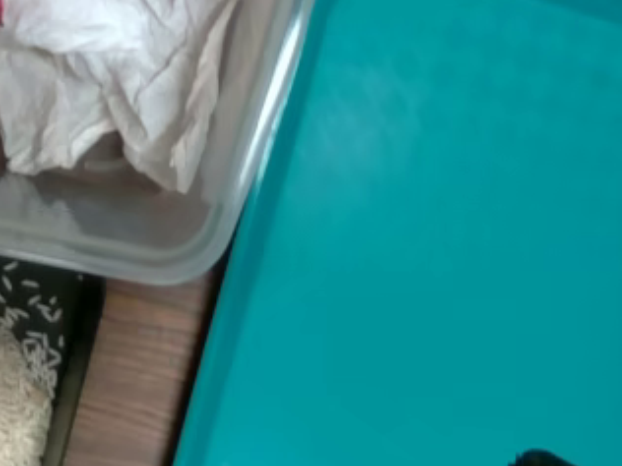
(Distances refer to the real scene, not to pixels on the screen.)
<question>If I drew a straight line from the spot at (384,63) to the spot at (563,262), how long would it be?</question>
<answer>0.129 m.</answer>
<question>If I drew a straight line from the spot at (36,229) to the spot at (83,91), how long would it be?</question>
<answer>0.085 m.</answer>
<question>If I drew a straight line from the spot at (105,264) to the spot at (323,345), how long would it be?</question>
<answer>0.148 m.</answer>
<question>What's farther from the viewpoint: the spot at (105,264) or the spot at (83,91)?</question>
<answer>The spot at (83,91).</answer>
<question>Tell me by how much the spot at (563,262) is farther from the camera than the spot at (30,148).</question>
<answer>0.087 m.</answer>
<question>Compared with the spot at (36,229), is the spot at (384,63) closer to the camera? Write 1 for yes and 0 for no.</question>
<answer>0</answer>
